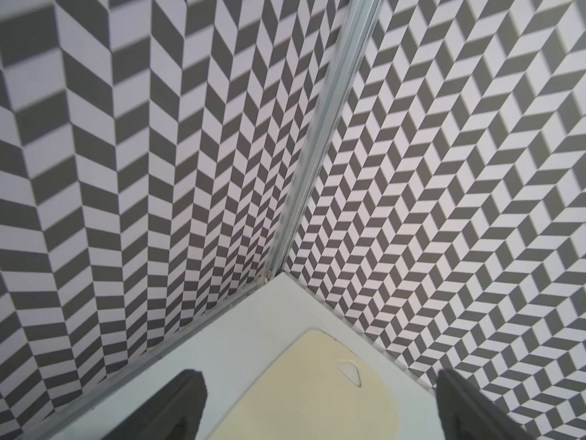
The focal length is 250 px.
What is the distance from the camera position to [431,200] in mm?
383

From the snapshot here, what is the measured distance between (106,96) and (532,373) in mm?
651

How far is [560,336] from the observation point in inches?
13.91

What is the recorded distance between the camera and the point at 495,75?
298mm

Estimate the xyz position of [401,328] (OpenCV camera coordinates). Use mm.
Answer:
(213, 200, 478)

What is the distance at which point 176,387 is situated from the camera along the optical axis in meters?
0.080

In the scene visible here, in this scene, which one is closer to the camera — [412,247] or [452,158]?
[452,158]

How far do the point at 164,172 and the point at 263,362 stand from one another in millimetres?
307

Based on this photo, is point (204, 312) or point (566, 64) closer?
point (566, 64)

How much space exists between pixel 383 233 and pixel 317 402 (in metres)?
0.279

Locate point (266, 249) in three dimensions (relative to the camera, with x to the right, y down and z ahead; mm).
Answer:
(-59, 64, 556)

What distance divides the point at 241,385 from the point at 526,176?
1.546ft

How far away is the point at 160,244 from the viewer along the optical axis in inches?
12.08

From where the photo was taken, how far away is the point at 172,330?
1.367 feet

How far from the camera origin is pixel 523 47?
27.9 centimetres

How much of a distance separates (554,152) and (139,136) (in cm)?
45.6

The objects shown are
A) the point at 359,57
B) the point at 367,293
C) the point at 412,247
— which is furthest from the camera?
the point at 367,293

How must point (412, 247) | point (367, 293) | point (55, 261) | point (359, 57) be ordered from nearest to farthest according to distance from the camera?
point (55, 261), point (359, 57), point (412, 247), point (367, 293)

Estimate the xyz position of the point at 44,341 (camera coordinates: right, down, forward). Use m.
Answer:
(-0.258, 0.118, 0.254)

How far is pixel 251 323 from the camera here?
1.467 ft

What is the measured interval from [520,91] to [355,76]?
0.204m

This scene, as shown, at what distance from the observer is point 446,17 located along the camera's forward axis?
0.303 meters

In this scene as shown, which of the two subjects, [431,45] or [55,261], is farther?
[431,45]
